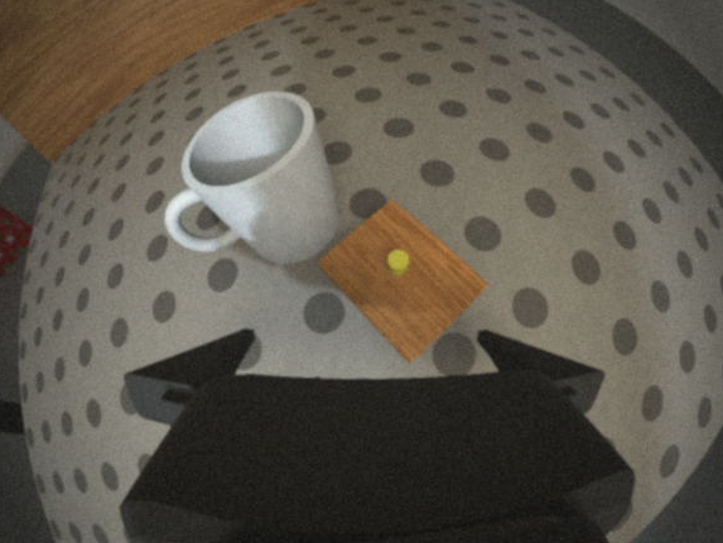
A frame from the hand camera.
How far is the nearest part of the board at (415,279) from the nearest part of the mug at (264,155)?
0.8 centimetres.
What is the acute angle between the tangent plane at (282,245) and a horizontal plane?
88 deg.
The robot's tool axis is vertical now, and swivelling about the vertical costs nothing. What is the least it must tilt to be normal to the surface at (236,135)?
89 deg.
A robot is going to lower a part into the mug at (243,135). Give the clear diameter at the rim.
6.6 centimetres.
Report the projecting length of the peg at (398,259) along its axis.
1.0 centimetres.
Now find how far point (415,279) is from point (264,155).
13.1 centimetres.
